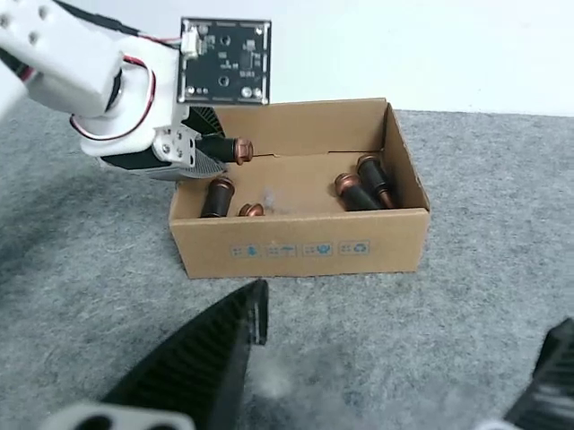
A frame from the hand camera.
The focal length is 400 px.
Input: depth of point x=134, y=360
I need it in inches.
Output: 8.9 inches
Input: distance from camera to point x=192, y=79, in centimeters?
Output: 19.8 centimeters
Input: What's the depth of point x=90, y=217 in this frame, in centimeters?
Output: 32.2 centimeters
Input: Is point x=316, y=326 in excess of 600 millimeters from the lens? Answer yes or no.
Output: No
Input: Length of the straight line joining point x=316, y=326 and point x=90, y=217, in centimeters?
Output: 20.5 centimeters
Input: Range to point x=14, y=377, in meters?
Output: 0.220 meters
